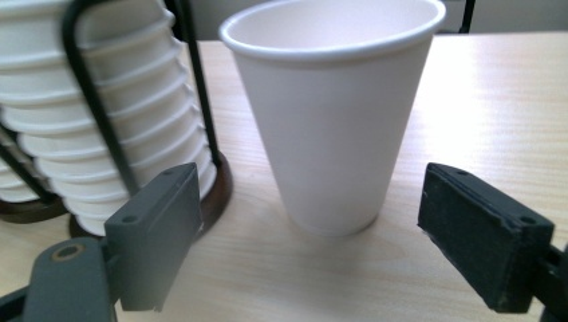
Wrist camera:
[request] Distance from camera: which is greater, the spot at pixel (157, 87) or the spot at pixel (539, 105)?
[reply] spot at pixel (539, 105)
[request] Seen from the camera, which is farther off, the spot at pixel (444, 298) or the single white cup near (331, 114)?
[reply] spot at pixel (444, 298)
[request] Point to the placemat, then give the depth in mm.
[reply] not in view
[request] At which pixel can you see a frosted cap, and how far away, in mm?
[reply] frosted cap not found
